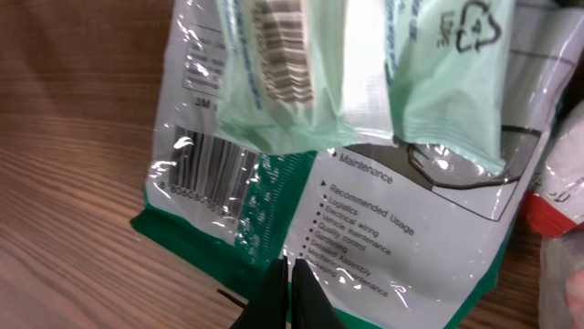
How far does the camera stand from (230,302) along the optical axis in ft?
0.517

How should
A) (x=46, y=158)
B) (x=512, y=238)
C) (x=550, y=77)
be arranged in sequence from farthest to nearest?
(x=46, y=158), (x=512, y=238), (x=550, y=77)

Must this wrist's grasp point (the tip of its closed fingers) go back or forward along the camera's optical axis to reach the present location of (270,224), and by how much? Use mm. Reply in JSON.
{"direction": "forward", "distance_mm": 20}

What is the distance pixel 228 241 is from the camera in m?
0.125

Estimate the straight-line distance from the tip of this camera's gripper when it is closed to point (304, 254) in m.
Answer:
0.018

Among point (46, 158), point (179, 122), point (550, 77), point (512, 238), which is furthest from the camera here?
point (46, 158)

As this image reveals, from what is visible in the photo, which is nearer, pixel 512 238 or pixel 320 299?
pixel 320 299

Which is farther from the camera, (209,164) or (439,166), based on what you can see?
(209,164)

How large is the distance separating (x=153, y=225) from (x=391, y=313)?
4.23 inches

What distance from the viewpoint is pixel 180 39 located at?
0.106 meters

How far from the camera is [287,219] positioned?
0.111 meters

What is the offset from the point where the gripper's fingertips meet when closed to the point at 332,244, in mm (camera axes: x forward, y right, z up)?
(11, 16, 6)

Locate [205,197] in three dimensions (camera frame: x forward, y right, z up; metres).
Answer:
(0.123, -0.034, -0.014)

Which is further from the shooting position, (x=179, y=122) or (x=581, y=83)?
(x=179, y=122)

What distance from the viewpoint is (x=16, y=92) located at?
0.199m

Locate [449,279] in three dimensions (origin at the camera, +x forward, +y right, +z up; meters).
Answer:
(0.088, 0.048, -0.035)

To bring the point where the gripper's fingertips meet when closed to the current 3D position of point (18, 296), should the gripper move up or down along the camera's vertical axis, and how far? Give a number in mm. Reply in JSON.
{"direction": "down", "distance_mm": 99}

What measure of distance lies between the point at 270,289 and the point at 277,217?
0.141ft

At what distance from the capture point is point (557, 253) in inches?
2.99

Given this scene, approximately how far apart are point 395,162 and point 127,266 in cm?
18.7

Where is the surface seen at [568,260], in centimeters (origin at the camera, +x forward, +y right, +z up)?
(7.2, 6.9, -2.4)

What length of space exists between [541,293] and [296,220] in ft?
0.248

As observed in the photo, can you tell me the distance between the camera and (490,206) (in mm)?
75

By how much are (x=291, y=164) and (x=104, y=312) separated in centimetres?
21.8

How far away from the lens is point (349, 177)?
0.320 ft

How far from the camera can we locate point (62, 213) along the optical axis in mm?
214

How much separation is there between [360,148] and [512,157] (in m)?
0.038
